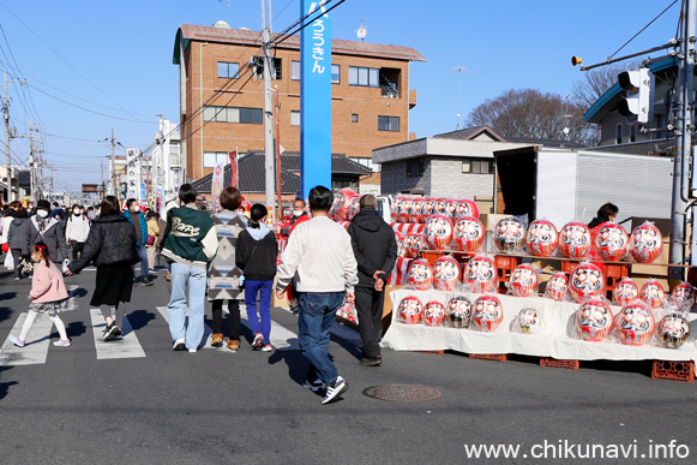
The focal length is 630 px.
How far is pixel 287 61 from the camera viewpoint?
49672 mm

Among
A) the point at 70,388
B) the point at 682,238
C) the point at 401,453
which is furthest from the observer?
the point at 682,238

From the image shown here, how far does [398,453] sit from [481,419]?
110 centimetres

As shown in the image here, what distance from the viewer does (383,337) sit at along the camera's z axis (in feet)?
27.9

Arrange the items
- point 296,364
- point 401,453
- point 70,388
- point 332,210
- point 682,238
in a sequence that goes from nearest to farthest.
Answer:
point 401,453 < point 70,388 < point 296,364 < point 682,238 < point 332,210

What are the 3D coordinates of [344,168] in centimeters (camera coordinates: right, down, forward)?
(-23, -415, 4126)

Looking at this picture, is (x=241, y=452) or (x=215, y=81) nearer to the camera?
(x=241, y=452)

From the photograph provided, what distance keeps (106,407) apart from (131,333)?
12.3 feet

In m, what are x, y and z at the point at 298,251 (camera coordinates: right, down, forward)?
(-0.47, 0.18, 5.91)

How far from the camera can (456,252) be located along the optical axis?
8.81 meters

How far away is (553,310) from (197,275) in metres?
4.37

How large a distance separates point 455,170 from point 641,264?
87.2ft

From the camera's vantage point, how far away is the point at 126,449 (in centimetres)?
455

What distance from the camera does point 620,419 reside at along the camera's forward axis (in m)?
5.39

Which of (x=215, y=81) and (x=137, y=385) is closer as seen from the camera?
(x=137, y=385)

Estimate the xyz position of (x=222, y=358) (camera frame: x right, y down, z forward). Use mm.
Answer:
(-1505, 1505, 7543)

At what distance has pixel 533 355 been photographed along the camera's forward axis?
24.4 ft

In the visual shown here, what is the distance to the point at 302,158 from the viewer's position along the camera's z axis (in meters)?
16.8

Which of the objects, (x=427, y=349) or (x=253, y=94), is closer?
(x=427, y=349)

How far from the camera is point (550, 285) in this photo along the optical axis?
7850 millimetres

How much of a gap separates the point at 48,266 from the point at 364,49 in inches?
1833

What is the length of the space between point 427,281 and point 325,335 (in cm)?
266

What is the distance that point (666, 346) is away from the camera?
6923 millimetres
